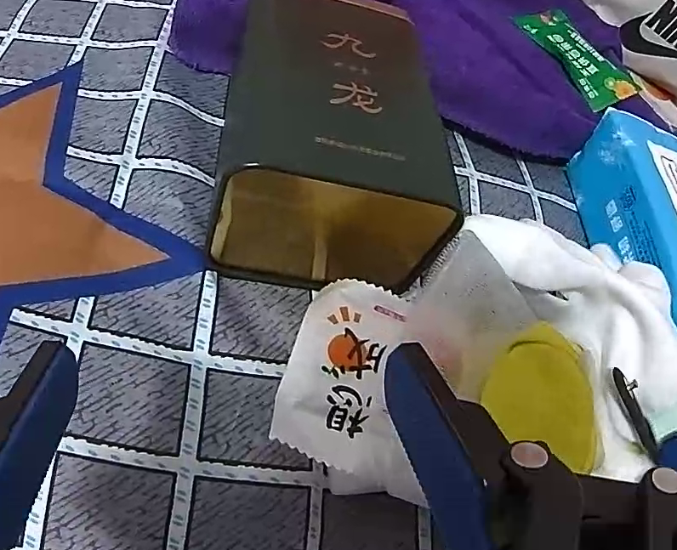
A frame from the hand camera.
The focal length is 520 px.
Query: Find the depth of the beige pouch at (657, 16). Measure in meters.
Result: Maybe 0.409 m.
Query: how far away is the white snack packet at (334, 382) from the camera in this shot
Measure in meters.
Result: Somewhere near 0.150 m.
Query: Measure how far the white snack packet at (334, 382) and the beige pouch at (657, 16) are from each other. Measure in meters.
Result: About 0.504 m apart.
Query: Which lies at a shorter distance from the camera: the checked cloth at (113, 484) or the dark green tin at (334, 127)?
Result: the checked cloth
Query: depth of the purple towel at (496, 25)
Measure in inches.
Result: 15.1 in from the camera.
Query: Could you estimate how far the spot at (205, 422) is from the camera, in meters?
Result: The depth is 0.162 m.
